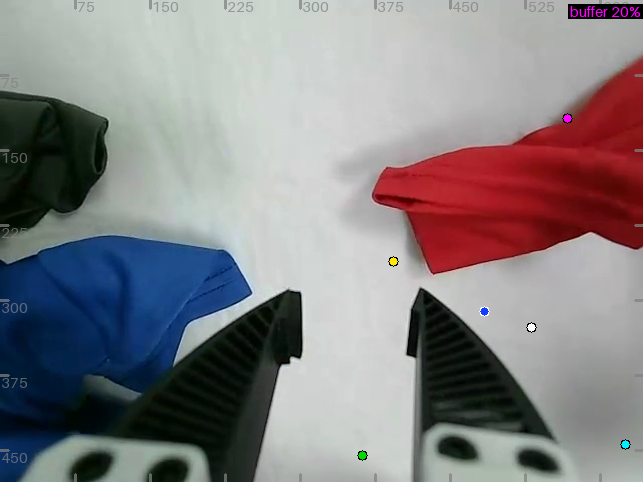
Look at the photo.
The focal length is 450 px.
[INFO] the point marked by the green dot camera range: 25.9 centimeters.
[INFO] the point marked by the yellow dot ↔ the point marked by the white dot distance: 8.0 centimeters.
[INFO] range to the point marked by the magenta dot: 20.5 centimeters.
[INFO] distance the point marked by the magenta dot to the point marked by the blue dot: 9.9 centimeters.
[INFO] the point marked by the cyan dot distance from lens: 24.9 centimeters.
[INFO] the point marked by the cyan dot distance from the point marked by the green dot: 14.5 centimeters.
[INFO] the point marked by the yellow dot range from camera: 22.6 centimeters.
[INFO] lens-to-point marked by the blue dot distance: 23.1 centimeters.
